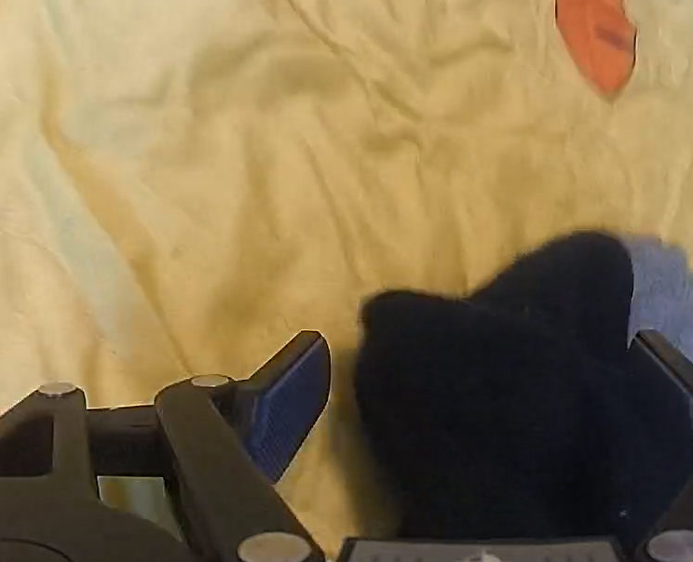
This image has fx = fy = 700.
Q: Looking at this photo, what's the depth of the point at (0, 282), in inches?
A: 5.3 inches.
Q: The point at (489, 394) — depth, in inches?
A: 5.8 inches.
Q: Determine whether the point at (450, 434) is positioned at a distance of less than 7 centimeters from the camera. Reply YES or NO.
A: NO.
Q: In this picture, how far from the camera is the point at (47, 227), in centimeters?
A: 14.6 centimeters.
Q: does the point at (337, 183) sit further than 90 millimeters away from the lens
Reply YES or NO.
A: YES.
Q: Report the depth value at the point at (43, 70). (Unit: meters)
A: 0.157 meters.
